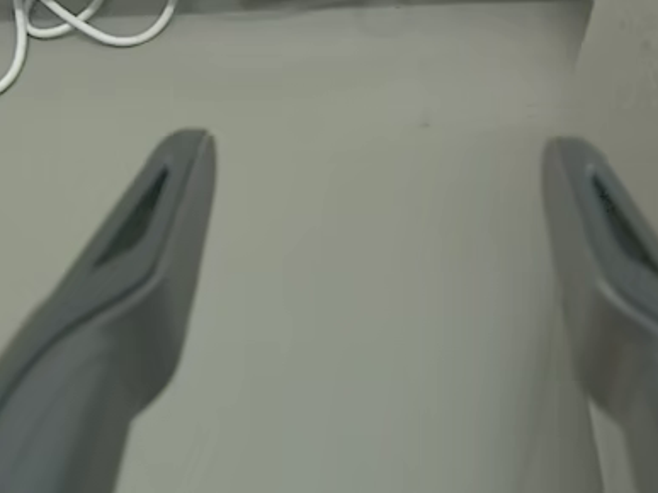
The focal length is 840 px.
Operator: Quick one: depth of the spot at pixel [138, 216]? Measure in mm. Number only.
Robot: 93
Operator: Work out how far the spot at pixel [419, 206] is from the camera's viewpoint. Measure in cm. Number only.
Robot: 54.8
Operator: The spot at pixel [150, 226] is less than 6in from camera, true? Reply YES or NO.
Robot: YES
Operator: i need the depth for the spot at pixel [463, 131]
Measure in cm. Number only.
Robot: 58.6
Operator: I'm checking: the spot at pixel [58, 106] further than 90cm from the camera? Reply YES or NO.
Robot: NO
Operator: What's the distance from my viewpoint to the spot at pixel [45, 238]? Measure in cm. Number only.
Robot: 55.1
